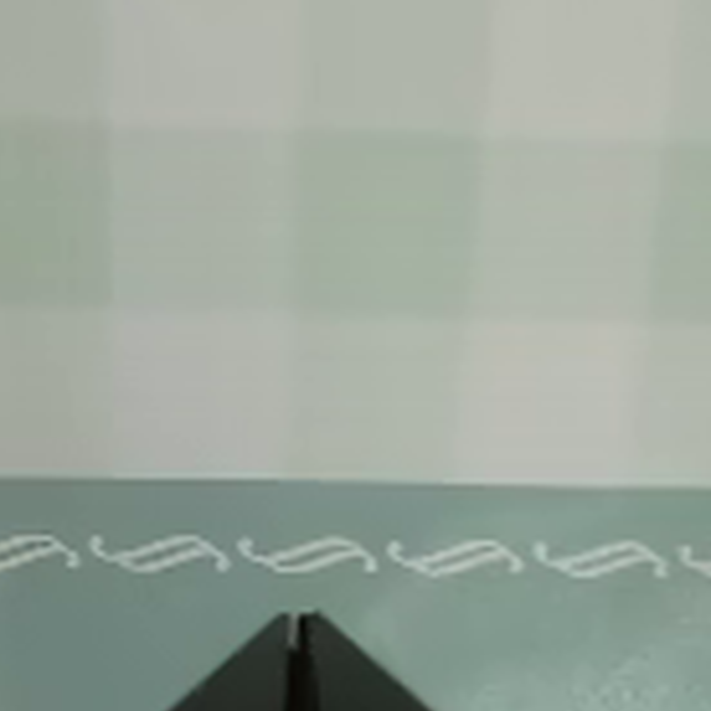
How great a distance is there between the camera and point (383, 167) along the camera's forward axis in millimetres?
272

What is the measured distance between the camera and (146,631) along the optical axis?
30.1 cm

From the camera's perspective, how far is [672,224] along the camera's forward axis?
0.925 feet

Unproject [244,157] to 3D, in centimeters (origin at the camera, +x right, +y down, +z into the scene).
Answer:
(-2.5, -4.5, 26.9)

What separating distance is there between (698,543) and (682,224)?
8.4cm

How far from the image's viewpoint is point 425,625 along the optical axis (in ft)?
1.01

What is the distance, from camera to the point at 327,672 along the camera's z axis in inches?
6.49

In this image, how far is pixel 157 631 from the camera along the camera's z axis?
11.87 inches

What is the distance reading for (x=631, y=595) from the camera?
310mm

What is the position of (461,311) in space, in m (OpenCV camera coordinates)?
(0.025, -0.010, 0.284)

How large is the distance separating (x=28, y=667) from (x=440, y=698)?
109 millimetres

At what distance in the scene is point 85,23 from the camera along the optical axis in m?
0.26

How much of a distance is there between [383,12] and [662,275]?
3.52 inches

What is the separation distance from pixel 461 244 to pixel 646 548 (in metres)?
0.10

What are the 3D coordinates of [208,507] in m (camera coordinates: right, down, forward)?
(-0.037, 0.038, 0.293)

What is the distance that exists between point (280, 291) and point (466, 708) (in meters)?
0.12

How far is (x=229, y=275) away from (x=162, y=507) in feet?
0.20

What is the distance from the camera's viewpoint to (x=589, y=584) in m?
0.31
